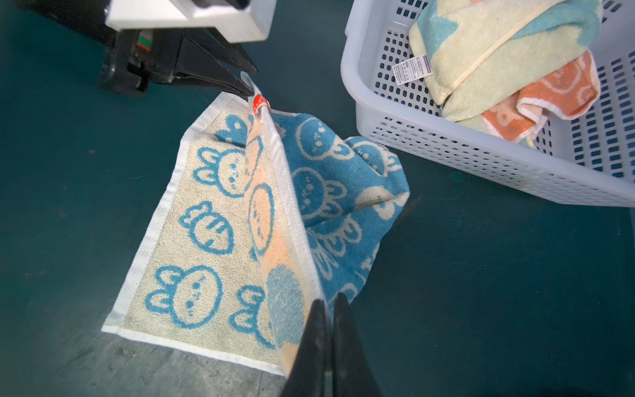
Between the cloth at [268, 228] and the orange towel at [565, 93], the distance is 345mm.
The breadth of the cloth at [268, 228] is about 214mm.
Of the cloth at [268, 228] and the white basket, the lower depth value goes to the cloth.
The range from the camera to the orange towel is 246mm.
